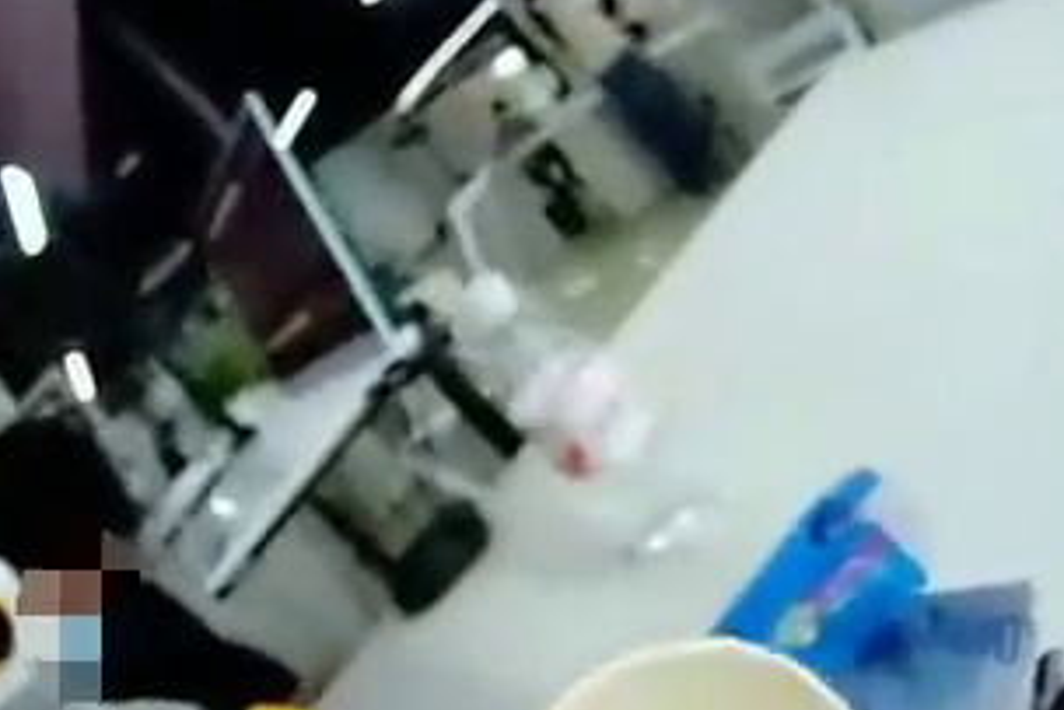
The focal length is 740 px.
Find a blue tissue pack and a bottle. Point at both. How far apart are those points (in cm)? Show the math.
Blue tissue pack: pixel (936, 662), depth ≈ 20.5 cm
Bottle: pixel (547, 372), depth ≈ 36.1 cm
Difference across the image ≈ 16.1 cm
Depth difference = 36.1 - 20.5 = 15.6 cm
Total distance = sqrt(difference across the image^2 + depth difference^2) = sqrt(16.1^2 + 15.6^2) = 22.4 cm
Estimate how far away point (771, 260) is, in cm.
57.8
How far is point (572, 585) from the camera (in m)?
0.443
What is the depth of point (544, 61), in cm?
395.1
